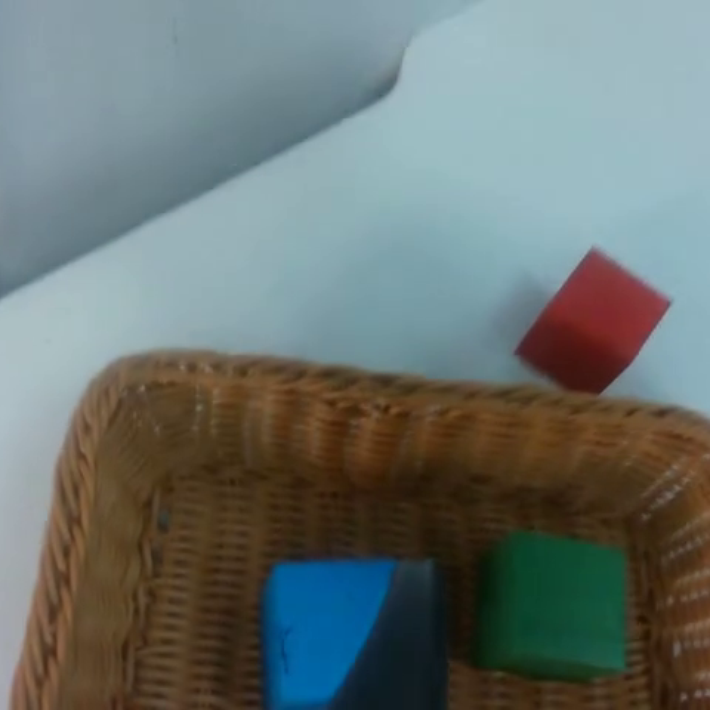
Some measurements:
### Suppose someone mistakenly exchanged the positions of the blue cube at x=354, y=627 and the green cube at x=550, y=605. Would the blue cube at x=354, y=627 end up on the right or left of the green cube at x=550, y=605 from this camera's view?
right

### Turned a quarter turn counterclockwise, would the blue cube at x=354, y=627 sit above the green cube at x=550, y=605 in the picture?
no

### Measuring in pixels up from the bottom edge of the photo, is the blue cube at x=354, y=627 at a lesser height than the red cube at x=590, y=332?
yes

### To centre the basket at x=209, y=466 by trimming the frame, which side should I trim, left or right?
right

